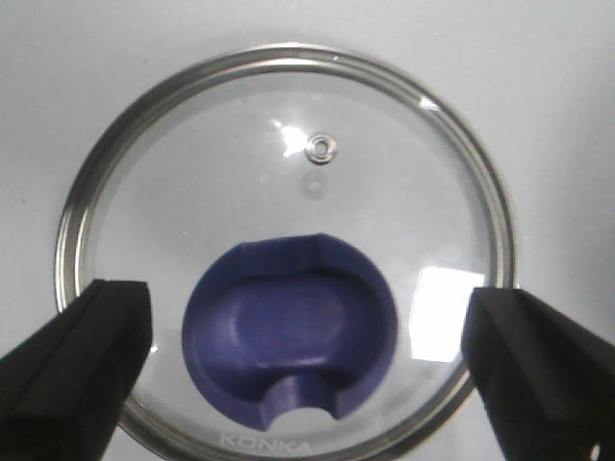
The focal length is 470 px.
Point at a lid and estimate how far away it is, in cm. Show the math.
Location: (288, 192)
Opposite edges: (56, 252), (514, 252)
Span in pixels = 514 - 56 = 458 px
Real span ≈ 17.9 cm
Depth = focal length * real span / span in pixels = 470 * 17.9 / 458 = 18.4 cm
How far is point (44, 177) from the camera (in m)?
0.179
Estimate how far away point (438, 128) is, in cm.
18.2
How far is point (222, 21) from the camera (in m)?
0.172
